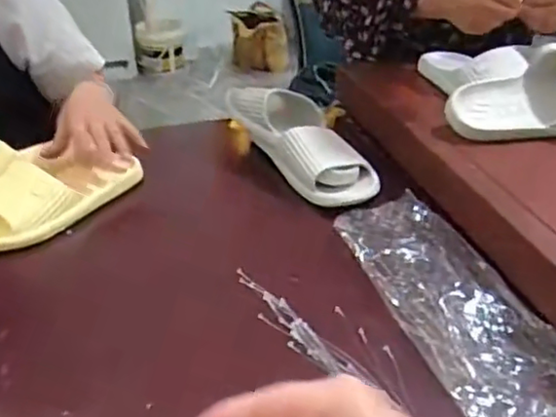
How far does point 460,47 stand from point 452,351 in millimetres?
655

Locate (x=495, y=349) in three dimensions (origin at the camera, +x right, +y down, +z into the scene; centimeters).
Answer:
(20.6, 13.4, 59.6)

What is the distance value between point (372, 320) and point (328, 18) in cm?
67.0

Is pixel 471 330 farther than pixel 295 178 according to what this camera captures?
No

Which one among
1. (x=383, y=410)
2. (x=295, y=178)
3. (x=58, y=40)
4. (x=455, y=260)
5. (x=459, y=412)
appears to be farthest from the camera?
(x=58, y=40)

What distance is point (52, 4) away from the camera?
3.388 ft

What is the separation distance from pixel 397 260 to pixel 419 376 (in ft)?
0.514

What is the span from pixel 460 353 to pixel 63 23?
0.815 metres

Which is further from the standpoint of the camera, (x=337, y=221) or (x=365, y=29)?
(x=365, y=29)

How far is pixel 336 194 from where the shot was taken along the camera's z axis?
2.746 ft

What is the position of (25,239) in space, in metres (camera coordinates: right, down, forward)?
(-0.301, 0.037, 0.774)

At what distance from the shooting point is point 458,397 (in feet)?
1.838

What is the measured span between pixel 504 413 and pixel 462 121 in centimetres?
39.8

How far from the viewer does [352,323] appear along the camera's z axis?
64.1 cm

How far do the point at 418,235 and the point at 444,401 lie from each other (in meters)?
0.237

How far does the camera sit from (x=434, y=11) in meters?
0.987

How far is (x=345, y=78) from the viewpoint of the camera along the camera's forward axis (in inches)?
44.62

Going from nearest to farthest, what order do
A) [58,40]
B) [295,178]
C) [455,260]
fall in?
[455,260]
[295,178]
[58,40]

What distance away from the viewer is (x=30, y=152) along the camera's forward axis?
917 mm

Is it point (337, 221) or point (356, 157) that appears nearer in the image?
point (337, 221)

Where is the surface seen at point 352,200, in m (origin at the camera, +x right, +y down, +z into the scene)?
(0.099, -0.011, 0.834)

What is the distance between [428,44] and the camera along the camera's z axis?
1129mm

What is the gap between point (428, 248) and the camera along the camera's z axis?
70.6cm
